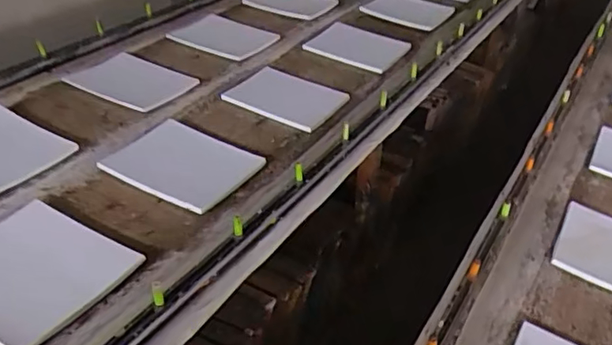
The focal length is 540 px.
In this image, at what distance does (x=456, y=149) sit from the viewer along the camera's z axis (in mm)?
2082

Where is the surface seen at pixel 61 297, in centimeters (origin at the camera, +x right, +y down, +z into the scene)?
(-36.2, 18.8, 84.2)

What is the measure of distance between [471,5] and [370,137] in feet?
2.828

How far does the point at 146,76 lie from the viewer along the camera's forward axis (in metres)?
1.361

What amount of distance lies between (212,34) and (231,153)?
0.476m

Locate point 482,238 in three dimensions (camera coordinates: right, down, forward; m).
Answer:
(0.328, 0.122, 0.972)

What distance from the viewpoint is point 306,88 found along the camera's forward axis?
4.614 feet

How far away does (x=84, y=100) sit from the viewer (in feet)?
4.152

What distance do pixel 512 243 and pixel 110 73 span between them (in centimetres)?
98.5

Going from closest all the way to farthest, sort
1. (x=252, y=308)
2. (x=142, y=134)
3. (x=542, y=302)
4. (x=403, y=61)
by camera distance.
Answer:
1. (x=542, y=302)
2. (x=142, y=134)
3. (x=252, y=308)
4. (x=403, y=61)

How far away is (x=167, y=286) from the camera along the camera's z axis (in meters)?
0.855

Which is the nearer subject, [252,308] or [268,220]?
[268,220]

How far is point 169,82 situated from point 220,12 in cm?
39.6

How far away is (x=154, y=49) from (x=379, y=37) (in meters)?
0.635

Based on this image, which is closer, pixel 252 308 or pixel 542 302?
pixel 542 302

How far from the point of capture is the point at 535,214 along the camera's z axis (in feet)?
3.457

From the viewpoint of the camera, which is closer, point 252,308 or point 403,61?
point 252,308

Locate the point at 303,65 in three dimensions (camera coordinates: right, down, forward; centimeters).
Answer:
(-0.4, -28.8, 147.5)

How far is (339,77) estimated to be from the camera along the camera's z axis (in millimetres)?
1461

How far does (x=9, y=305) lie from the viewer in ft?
2.693

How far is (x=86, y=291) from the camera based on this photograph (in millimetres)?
856

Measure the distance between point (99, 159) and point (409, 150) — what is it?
1.249 m

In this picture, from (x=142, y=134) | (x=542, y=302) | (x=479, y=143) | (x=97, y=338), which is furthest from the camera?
(x=479, y=143)
